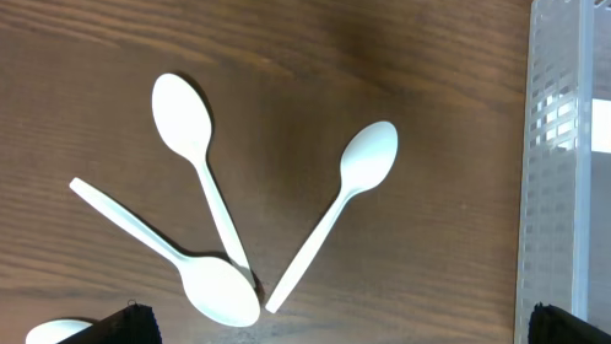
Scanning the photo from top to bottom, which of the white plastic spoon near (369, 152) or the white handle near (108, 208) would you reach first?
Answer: the white plastic spoon
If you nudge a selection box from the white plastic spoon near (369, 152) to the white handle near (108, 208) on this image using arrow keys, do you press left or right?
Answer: left
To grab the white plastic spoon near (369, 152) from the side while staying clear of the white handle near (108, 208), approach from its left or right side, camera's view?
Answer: right
